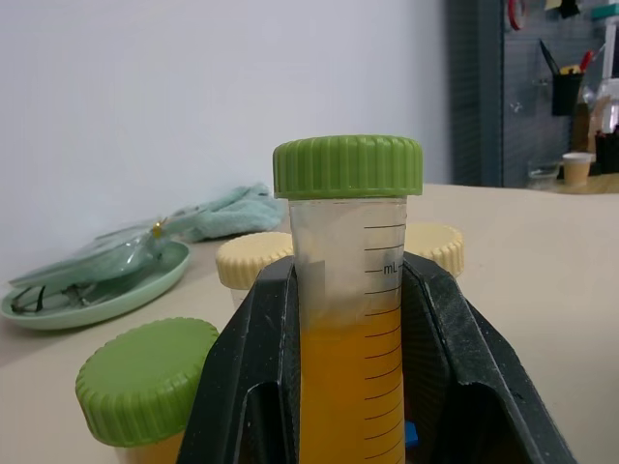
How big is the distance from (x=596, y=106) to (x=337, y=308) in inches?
61.63

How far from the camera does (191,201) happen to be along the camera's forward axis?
2.025ft

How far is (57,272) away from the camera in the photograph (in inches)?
14.90

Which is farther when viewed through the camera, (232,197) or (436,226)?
(232,197)

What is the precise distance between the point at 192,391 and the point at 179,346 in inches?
0.52

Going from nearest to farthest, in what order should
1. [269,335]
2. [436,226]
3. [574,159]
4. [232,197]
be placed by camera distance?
[269,335] < [436,226] < [232,197] < [574,159]

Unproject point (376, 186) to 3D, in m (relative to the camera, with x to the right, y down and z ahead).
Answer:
(0.013, -0.009, 0.072)

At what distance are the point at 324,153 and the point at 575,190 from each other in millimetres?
1165

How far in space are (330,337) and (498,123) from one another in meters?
1.07

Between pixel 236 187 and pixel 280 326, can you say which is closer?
pixel 280 326

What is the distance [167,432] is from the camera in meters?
0.08

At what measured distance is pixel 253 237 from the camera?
0.17m

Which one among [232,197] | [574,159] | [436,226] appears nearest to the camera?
[436,226]

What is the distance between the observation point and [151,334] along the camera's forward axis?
0.333 feet

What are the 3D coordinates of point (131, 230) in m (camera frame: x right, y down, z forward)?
(-0.227, -0.003, 0.479)

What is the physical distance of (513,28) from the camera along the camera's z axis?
0.94 meters

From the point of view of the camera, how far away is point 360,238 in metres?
0.08

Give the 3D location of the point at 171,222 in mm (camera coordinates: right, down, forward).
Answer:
(-151, -11, 414)

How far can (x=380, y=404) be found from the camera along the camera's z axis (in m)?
0.09

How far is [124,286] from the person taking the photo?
40.5cm

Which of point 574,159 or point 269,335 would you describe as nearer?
point 269,335

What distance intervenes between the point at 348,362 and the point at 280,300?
0.071 feet

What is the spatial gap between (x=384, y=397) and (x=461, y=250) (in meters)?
0.07
